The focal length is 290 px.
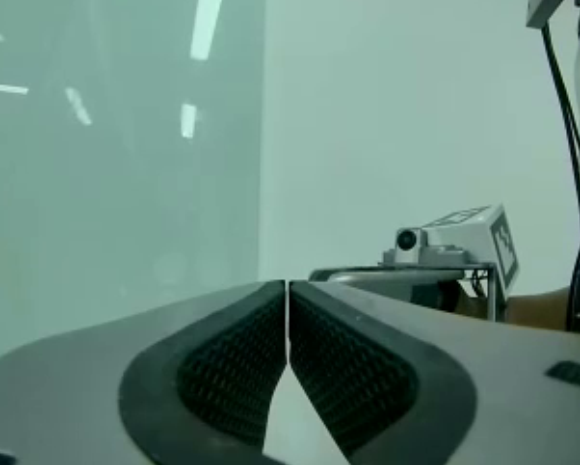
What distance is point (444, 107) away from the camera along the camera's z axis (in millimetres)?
775

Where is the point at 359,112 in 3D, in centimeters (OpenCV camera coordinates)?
(18.8, -30.9, 71.3)

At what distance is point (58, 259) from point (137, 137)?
32.2 cm

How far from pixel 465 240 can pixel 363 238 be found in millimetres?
485

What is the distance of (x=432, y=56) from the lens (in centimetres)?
77.7

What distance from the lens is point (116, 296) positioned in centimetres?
58.9

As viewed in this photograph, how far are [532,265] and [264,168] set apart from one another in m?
0.922

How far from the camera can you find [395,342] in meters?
0.077

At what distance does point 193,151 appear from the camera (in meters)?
0.614

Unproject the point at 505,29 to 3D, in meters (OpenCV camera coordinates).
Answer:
(0.951, -0.790, 0.868)

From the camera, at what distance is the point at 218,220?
0.624 meters

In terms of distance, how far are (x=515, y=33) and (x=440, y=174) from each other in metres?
0.881

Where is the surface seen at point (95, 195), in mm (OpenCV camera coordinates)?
(-425, -59, 569)

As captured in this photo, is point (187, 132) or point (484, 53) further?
point (484, 53)

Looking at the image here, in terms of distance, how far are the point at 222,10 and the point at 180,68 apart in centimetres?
22.7

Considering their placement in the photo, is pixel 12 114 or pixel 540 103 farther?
pixel 540 103

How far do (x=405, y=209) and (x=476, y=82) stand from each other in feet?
1.863

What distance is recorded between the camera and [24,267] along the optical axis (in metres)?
0.528

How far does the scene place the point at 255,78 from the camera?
0.648m

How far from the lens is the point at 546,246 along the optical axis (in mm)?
858

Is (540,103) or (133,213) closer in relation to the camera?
(133,213)
